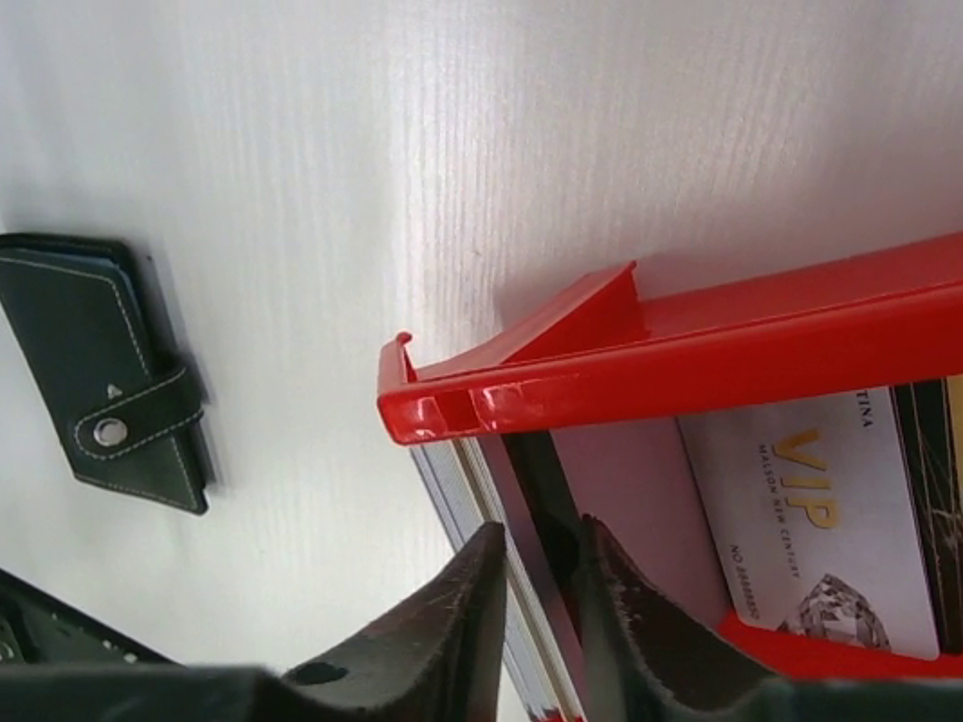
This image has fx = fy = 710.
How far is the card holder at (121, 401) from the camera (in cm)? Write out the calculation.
Actual size ≈ 10.9 cm
Edge pixels: (51, 237), (168, 505)
Size in pixels = √((168 - 51)² + (505 - 237)²) = 292 px
Distance = focal length × actual size / size in pixels = 710 × 10.9 / 292 = 26.5 cm
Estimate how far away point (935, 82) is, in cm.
13.3
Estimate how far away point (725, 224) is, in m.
0.160
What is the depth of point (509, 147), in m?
0.173
